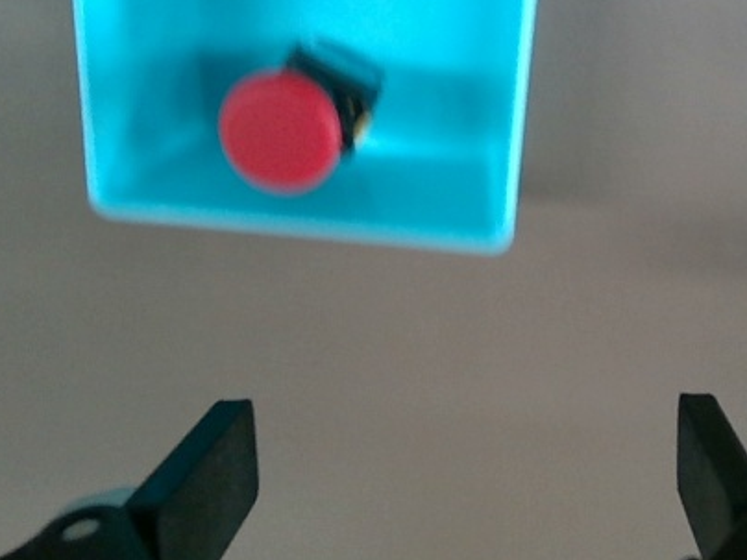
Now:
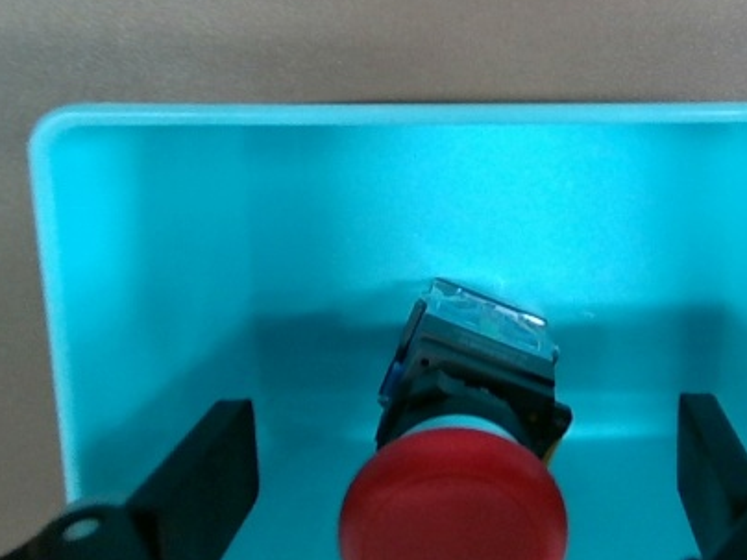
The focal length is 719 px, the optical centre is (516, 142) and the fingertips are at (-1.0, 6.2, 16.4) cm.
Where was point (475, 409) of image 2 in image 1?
[304, 77]
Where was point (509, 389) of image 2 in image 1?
[335, 82]
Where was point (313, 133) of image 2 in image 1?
out of view
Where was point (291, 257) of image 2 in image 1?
[225, 11]
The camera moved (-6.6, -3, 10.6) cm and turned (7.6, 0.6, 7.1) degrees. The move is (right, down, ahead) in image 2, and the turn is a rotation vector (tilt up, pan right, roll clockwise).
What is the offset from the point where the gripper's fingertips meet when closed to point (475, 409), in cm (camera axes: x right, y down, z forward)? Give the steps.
In image 1: (304, 77)
Lens distortion: small
With the camera's turn undone = (304, 77) rotated by (-7.6, -0.6, -7.1) degrees = (295, 200)
Parallax in y = 200 − 409 = -209 px
Pixels from centre = 200 − 142 = 58 px
Depth = (focal length × move down − pixels from centre × move ahead) ÷ parallax = (719 × (-3) − 58 × 10.6) ÷ (-209) = (-2157 − 614.8) ÷ (-209) = -2771.8 ÷ (-209) = 13.3 cm
Right of the camera = (x − centre x) × depth ÷ focal length = (475 − 516) × 13.3 ÷ 719 = -0.8 cm
Down from the camera = (y − centre y) × depth ÷ focal length = (409 − 142) × 13.3 ÷ 719 = 4.9 cm
From the fingertips = (right, down, depth) − fingertips = (-0.8, 4.9, 13.3) − (-1.0, 6.2, 16.4) = (0.2, -1.3, -3.1) cm
Would closing now pinch that exact spot? maybe
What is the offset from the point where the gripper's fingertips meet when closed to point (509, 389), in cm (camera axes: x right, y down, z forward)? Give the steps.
In image 1: (335, 82)
Lens distortion: small
With the camera's turn undone = (335, 82) rotated by (-7.6, -0.6, -7.1) degrees = (327, 201)
Parallax in y = 201 − 389 = -188 px
Pixels from centre = 201 − 142 = 59 px
Depth = (focal length × move down − pixels from centre × move ahead) ÷ parallax = (719 × (-3) − 59 × 10.6) ÷ (-188) = (-2157 − 625.4) ÷ (-188) = -2782.4 ÷ (-188) = 14.8 cm
Right of the camera = (x − centre x) × depth ÷ focal length = (509 − 516) × 14.8 ÷ 719 = -0.1 cm
Down from the camera = (y − centre y) × depth ÷ focal length = (389 − 142) × 14.8 ÷ 719 = 5.1 cm
From the fingertips = (right, down, depth) − fingertips = (-0.1, 5.1, 14.8) − (-1.0, 6.2, 16.4) = (0.9, -1.1, -1.6) cm
Would closing now pinch that exact spot? maybe
